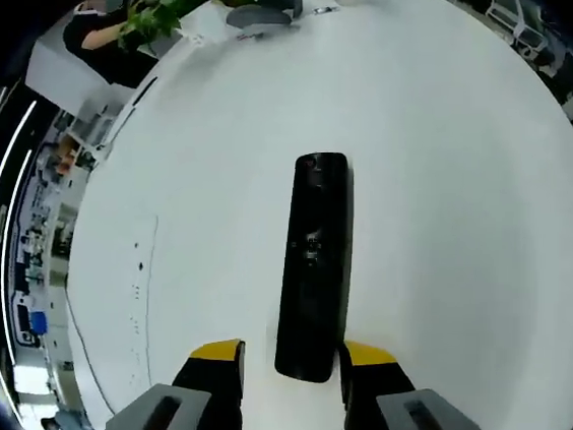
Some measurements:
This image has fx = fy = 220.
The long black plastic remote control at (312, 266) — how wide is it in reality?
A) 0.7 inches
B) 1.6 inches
B) 1.6 inches
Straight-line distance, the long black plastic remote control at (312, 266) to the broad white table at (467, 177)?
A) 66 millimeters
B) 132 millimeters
B) 132 millimeters
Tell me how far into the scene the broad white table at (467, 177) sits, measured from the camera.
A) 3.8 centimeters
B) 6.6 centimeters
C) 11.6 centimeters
C) 11.6 centimeters
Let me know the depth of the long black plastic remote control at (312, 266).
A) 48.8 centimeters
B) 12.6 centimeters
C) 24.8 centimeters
B) 12.6 centimeters
